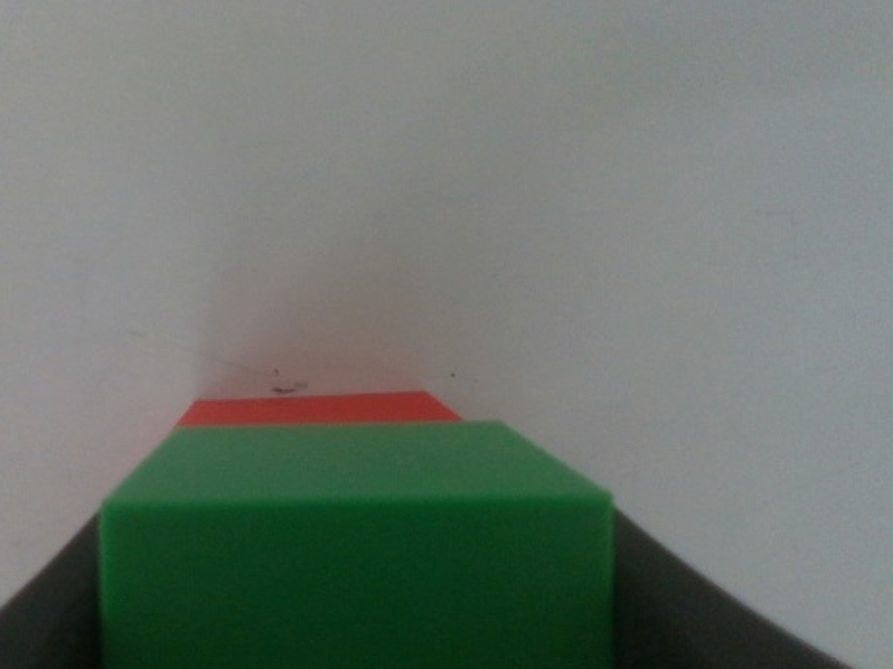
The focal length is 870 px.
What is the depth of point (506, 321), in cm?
17.7
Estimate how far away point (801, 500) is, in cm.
18.4
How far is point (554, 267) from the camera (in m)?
0.177
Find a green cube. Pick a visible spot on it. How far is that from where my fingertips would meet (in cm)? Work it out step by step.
Where the fingertips would meet: pixel (363, 555), depth ≈ 11.9 cm
Green cube: pixel (378, 554), depth ≈ 9.0 cm
Ahead = object depth − fingertip depth = 9.0 − 11.9 = -2.9 cm
Right of the fingertips ≈ 0.1 cm
Down from the fingertips ≈ -0.7 cm
Distance = √(ahead² + right² + down²) = √((-2.9)² + 0.1² + (-0.7)²) = 3.0 cm
